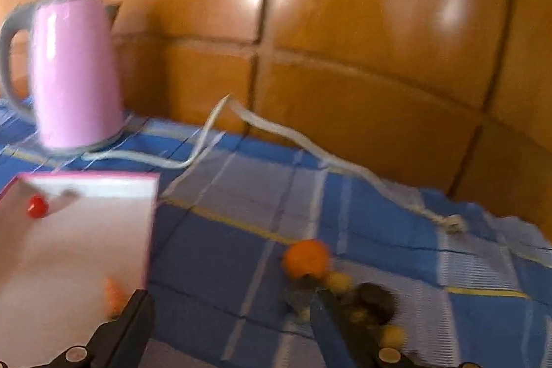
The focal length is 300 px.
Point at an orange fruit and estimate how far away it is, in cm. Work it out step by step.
Position in the image: (305, 256)
Endpoints: (282, 259), (329, 259)
Apparent span = 329 − 282 = 47 px
Physical span ≈ 4.3 cm
Distance from the camera = focal length × physical span ÷ apparent span = 300 × 4.3 ÷ 47 = 27.4 cm
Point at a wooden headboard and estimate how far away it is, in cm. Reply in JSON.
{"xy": [436, 25], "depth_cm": 30.9}
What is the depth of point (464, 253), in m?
0.29
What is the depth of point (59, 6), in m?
0.29
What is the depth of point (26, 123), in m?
0.52
